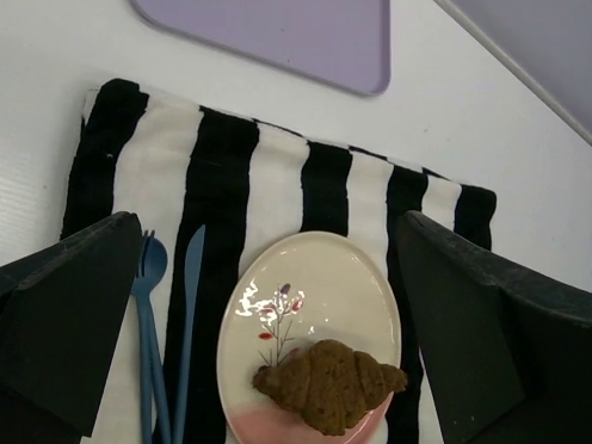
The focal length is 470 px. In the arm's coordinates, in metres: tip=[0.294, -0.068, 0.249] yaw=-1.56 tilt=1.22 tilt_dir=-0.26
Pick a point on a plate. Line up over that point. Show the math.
Plate: at (313, 289)
Spot straight below the gripper: (95, 255)
Gap right in the picture ≈ 0.196 m
Gap up in the picture ≈ -0.027 m
Picture right, in the arm's axes = (cos(yaw), sin(yaw)) = (cos(-1.56), sin(-1.56)) = (0.011, -1.000)
Picture up, in the arm's axes = (-sin(yaw), cos(yaw)) = (1.000, 0.011)
Move = gap right · picture right + gap up · picture up = 0.196 · (0.011, -1.000) + (-0.027) · (1.000, 0.011) = (-0.025, -0.196) m
New position = tip + move = (0.294, -0.068) + (-0.025, -0.196) = (0.269, -0.264) m
Distance to move = √((-0.025)² + (-0.196)²) = 0.198 m
Lined up before moving (within 0.02 m)? 0.198 ≥ 0.02, so no
